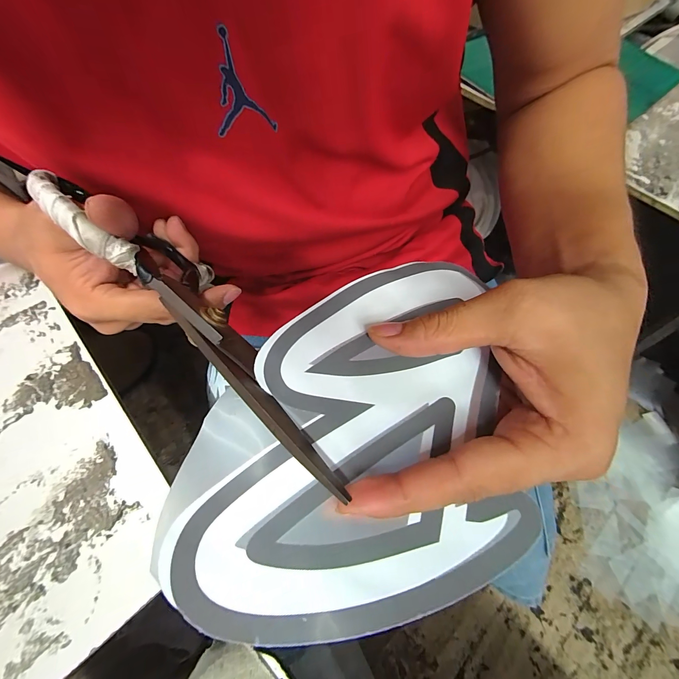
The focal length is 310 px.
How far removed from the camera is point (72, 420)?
20.8 cm

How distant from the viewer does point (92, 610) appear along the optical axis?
165 mm

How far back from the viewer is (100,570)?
0.17 m

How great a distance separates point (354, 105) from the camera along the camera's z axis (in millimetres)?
191

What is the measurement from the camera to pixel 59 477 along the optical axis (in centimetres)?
19.2

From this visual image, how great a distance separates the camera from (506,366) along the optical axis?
13.3 cm

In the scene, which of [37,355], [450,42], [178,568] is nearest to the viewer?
[178,568]

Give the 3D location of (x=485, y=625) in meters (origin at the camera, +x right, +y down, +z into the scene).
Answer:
(0.362, 0.709, 0.775)

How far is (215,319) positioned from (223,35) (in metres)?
0.16

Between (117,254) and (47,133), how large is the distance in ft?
0.28

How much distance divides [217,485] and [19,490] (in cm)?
15.7

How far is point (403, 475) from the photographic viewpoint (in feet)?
0.39

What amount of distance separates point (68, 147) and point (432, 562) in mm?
277

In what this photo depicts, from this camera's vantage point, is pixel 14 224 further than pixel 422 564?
Yes

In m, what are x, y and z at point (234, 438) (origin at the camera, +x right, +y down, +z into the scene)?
(-0.047, 0.044, 0.140)

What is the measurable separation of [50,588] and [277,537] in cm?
15.2

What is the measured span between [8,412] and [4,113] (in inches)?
7.00

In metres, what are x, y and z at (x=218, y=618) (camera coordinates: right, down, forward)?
(-0.041, 0.094, 0.105)

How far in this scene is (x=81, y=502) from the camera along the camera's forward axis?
0.19 meters

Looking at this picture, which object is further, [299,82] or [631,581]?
[631,581]

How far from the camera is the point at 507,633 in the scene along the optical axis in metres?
0.77

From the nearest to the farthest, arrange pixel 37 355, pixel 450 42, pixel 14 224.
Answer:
pixel 450 42 → pixel 14 224 → pixel 37 355

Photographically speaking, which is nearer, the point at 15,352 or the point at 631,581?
the point at 15,352
